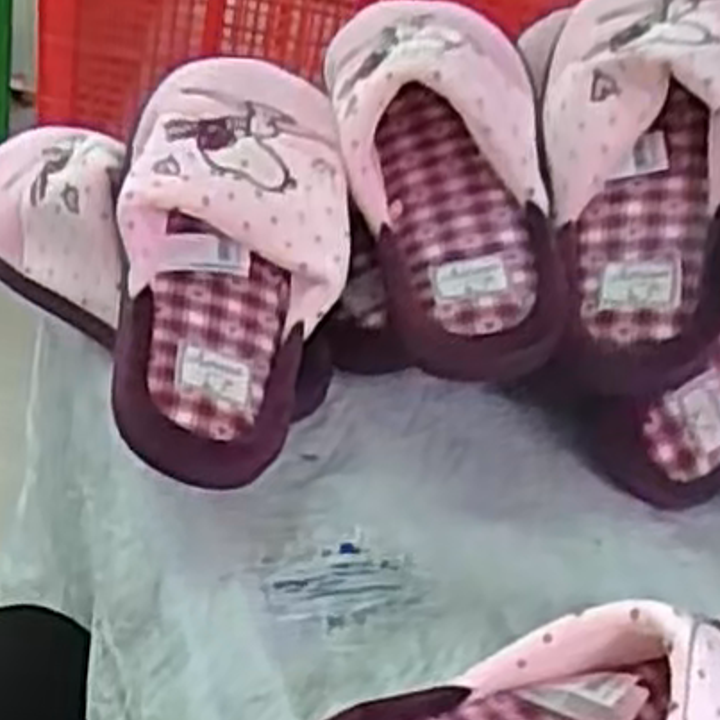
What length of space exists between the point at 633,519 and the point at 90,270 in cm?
27.8

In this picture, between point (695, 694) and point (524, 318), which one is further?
point (524, 318)

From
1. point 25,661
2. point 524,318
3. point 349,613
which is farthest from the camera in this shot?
point 25,661

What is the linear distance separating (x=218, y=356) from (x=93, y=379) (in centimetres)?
10.2

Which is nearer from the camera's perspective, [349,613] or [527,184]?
[349,613]

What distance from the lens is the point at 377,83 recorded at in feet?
1.994

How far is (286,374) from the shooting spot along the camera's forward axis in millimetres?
551

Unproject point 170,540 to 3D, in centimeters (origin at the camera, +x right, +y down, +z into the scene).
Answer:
(-8.1, 7.7, 52.8)

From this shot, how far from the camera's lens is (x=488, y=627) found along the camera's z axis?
525 millimetres

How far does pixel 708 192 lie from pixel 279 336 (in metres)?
0.211

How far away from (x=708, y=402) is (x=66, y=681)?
345 mm

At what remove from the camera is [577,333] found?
590 millimetres

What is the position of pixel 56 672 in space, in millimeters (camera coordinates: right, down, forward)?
(-158, 164, 633)

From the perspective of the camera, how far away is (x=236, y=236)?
558 millimetres

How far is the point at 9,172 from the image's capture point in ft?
2.135

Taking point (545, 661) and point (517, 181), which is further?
point (517, 181)

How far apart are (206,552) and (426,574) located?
9.4cm

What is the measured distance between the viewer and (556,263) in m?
0.583

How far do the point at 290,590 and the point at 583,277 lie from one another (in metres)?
0.207

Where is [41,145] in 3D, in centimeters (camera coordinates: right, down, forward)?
(-16.4, -11.0, 64.8)

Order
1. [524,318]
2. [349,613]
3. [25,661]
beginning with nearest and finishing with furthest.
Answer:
[349,613] < [524,318] < [25,661]

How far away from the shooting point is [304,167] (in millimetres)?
588

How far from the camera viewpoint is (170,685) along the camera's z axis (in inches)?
19.09
